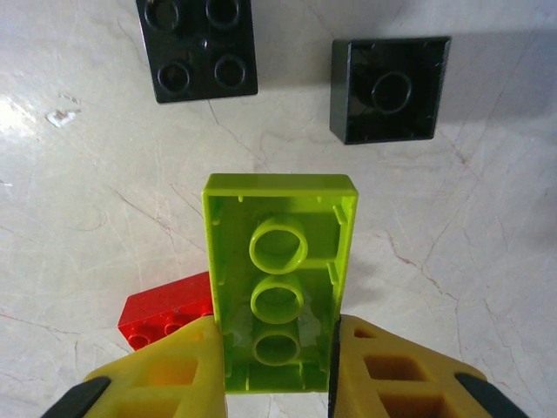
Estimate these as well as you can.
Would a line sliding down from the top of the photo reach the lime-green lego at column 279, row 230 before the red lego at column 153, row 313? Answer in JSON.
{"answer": "yes"}
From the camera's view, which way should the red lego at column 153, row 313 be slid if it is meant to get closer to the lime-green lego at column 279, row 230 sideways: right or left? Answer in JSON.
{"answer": "right"}
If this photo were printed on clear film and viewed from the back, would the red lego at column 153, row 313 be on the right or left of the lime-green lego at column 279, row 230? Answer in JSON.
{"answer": "right"}
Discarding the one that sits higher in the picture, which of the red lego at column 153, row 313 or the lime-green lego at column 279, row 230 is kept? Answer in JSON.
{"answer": "the red lego"}
